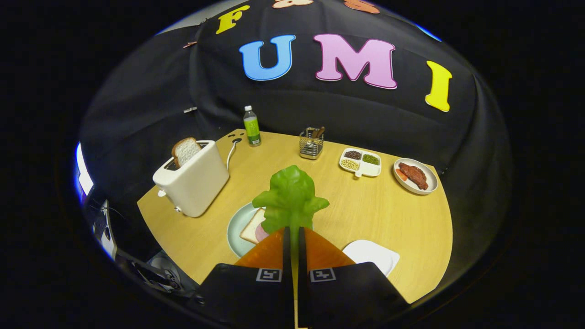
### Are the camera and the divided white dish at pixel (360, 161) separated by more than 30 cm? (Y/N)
Y

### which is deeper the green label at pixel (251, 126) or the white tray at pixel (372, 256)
green label

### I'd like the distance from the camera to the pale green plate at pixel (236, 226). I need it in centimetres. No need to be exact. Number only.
30

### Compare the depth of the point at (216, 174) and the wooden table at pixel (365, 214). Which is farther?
point at (216, 174)

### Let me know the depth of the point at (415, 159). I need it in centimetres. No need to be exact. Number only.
59

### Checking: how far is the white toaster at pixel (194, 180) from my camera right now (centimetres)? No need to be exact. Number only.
32

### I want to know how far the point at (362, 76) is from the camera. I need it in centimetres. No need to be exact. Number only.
44

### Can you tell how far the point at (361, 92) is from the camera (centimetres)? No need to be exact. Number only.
50

